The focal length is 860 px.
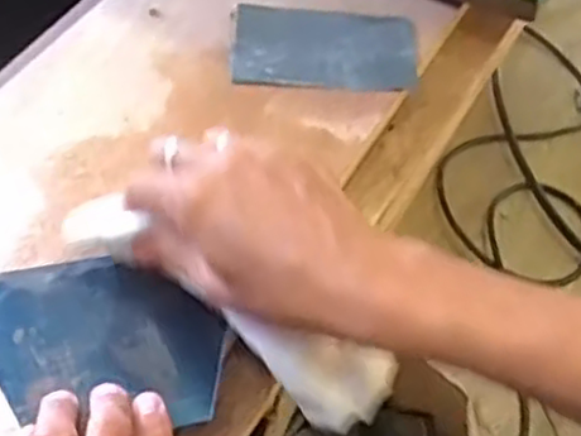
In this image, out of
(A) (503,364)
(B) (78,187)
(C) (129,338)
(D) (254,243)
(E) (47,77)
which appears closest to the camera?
(A) (503,364)

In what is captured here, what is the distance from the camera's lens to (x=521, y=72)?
100.6 centimetres

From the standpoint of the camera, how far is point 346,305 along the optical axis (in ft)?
1.12

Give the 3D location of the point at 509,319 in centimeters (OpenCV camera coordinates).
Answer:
(8.4, 3.9, 32.9)

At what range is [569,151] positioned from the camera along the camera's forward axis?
0.94m

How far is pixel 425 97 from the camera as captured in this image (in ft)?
1.83

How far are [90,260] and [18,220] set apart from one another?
0.05 m

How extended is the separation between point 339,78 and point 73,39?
0.17m

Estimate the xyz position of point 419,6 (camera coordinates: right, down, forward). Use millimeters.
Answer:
(87, -141, 582)

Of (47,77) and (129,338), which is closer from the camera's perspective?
(129,338)

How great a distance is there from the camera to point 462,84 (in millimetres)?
575

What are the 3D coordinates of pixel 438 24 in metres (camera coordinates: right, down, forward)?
(0.099, -0.129, 0.578)

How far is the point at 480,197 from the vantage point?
886 mm

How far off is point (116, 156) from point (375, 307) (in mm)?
209

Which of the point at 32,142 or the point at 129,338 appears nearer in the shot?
the point at 129,338

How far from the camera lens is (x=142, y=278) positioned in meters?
0.43

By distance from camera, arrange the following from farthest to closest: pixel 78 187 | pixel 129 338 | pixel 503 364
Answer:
pixel 78 187, pixel 129 338, pixel 503 364

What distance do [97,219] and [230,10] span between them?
21.1 centimetres

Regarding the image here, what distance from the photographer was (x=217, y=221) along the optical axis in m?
0.36

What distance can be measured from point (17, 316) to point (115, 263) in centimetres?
5.4

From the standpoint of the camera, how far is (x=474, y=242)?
2.764ft

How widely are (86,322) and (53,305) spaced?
0.02 m

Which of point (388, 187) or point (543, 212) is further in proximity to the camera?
point (543, 212)
